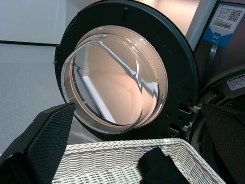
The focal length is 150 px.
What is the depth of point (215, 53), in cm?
32.7
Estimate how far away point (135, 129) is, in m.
0.46
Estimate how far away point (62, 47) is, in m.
0.45
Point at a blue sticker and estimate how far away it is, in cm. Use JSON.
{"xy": [225, 19], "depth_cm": 30.4}
